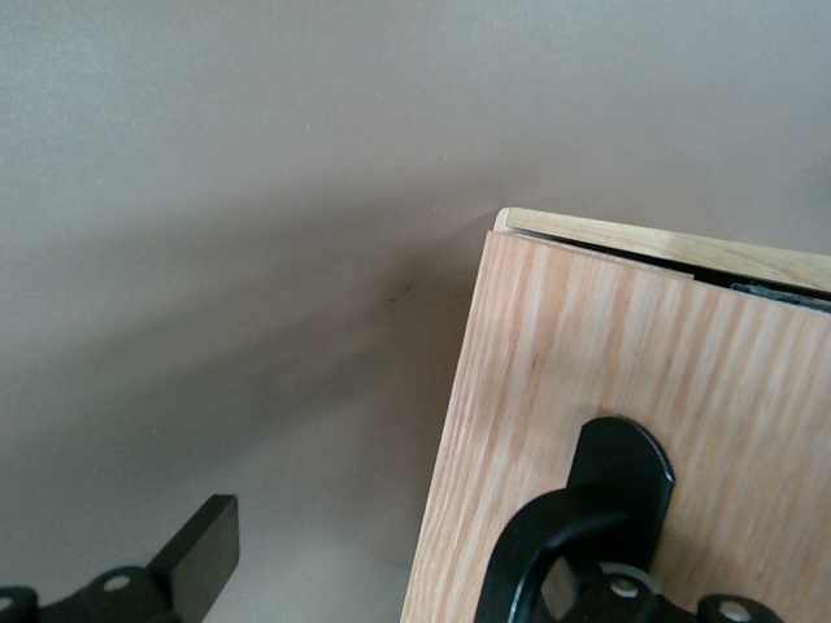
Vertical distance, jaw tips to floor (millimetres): 196
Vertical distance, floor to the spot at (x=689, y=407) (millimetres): 240
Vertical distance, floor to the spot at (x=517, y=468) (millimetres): 185
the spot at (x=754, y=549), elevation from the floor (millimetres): 268
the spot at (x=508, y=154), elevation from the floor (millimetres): 0
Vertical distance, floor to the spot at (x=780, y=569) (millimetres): 275
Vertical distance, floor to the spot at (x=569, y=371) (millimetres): 195
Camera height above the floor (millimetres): 324
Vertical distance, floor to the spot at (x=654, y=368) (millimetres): 225
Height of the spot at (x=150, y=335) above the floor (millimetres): 0
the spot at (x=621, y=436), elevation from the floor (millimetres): 226
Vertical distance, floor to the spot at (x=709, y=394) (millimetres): 244
